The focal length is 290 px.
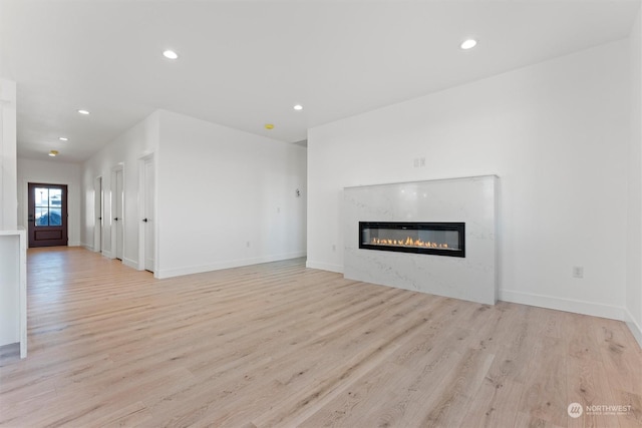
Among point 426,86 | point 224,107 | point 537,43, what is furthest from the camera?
point 224,107

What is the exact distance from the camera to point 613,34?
8.80 feet

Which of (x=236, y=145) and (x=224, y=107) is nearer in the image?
(x=224, y=107)

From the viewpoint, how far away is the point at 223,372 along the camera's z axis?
1842 millimetres

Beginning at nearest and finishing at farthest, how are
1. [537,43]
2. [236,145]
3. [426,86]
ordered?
[537,43], [426,86], [236,145]

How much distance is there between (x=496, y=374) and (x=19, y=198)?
12253 mm

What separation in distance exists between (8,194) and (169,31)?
8.61ft

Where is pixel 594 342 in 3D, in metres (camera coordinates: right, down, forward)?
(2.14, 1.00, 2.27)

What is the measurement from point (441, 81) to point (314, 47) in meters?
1.72

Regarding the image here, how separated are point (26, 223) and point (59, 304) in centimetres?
839

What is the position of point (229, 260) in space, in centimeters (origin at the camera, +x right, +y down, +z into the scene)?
(-174, 88, 552)

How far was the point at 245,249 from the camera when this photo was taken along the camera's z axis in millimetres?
5809

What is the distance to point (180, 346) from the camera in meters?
2.21

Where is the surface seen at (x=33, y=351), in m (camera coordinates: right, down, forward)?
(-2.11, 1.01, 2.13)

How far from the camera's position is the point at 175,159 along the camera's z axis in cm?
477

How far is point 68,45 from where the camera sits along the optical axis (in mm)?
2838

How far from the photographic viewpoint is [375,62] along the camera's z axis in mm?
3166

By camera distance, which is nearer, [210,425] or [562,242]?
[210,425]

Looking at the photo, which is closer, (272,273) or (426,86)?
(426,86)

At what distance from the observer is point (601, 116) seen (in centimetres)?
286

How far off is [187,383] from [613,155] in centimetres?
408

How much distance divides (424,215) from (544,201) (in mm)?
1259

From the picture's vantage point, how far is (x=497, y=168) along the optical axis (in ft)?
11.3
